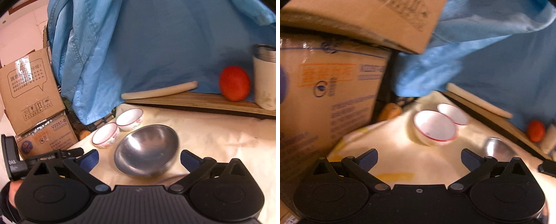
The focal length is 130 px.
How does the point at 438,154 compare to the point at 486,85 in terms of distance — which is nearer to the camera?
the point at 438,154

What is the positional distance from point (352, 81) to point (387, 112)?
98 mm

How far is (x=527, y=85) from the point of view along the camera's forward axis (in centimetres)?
29.0

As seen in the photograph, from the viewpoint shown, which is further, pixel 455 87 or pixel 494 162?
pixel 455 87

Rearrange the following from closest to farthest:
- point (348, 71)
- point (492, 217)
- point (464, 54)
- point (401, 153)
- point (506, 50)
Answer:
point (492, 217), point (348, 71), point (401, 153), point (464, 54), point (506, 50)

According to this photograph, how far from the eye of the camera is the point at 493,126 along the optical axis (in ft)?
1.164

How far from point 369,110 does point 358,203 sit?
16.5cm

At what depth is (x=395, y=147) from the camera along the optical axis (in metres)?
0.193

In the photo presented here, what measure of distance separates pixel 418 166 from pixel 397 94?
13.6 centimetres

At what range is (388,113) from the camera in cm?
21.6

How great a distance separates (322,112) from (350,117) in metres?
0.052

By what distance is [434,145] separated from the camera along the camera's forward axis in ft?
0.796

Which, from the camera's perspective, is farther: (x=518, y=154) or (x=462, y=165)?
(x=518, y=154)

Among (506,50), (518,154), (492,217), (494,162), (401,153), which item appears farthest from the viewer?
(518,154)

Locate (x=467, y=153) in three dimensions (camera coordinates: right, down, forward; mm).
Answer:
(48, 34, 119)

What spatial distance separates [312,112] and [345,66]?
56 mm

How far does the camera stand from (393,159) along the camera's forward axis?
6.97 inches

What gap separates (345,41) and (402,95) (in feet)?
0.545

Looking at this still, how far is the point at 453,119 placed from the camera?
0.335 metres

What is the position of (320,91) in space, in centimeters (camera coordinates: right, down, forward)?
(-9.0, -2.6, 9.0)

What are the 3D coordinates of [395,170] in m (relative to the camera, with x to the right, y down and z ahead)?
(-0.033, 0.070, 0.166)

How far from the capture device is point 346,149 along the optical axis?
0.449ft

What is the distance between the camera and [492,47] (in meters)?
0.275
